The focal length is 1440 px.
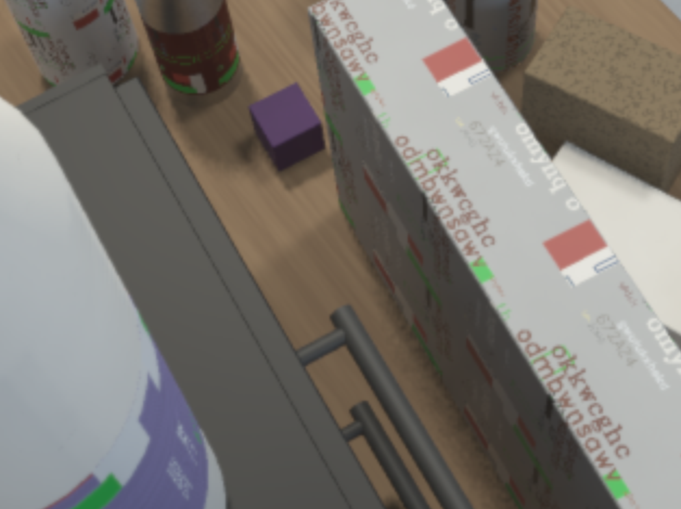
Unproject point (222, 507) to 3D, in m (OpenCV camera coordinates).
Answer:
(-0.042, 0.090, 0.508)

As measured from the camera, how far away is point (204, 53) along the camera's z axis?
83.9 cm

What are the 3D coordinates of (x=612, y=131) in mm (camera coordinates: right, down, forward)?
(144, -66, 776)

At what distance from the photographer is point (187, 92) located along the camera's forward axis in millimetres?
876

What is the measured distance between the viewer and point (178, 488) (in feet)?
1.43

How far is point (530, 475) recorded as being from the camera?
27.51 inches

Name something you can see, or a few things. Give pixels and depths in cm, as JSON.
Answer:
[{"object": "cube", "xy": [287, 126], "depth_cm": 84.5}]

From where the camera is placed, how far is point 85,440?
34.9 centimetres

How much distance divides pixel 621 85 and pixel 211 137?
0.25 metres

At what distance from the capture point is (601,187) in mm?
790

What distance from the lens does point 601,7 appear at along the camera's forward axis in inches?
35.44

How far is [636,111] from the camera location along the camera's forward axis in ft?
2.50
